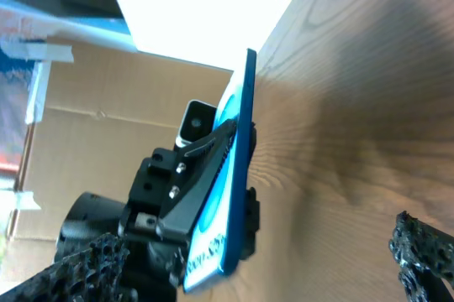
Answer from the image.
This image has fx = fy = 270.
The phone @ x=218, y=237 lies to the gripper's left.
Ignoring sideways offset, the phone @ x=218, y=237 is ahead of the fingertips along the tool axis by 24 millimetres.
